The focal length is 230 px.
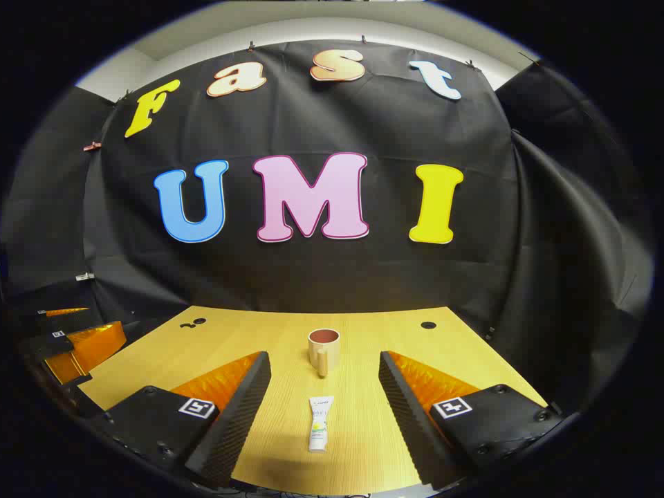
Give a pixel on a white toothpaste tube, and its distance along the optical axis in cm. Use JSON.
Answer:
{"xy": [319, 423], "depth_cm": 23.1}

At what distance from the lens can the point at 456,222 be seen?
65.2cm

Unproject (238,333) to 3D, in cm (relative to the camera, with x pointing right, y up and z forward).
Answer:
(-30.3, -30.9, 63.0)

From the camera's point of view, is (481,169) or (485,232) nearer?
(481,169)

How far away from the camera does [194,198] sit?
60.8 cm

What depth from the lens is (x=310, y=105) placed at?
0.538 m

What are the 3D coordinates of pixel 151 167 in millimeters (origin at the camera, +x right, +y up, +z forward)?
(-654, 346, 556)

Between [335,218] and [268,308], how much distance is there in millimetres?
448

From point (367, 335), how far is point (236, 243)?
0.522 metres

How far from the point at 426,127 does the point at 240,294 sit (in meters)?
0.920

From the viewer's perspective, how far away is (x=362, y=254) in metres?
0.693

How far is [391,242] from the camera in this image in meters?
0.684

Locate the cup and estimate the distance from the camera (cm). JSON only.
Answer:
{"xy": [323, 350], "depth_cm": 41.5}

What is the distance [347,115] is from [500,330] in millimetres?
939

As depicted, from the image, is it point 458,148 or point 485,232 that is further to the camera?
point 485,232

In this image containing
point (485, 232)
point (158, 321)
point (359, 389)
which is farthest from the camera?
point (158, 321)

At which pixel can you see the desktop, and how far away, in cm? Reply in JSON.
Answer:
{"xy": [364, 415], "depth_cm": 29.6}

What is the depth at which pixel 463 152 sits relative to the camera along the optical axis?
0.580 m

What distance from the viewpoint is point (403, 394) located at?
8.4cm

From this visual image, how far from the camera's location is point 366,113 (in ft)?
1.810
